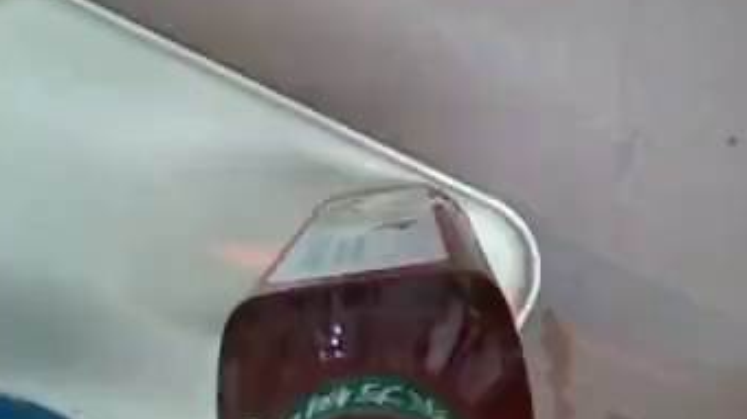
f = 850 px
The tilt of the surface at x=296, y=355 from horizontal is 60°.
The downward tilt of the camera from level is 82°.
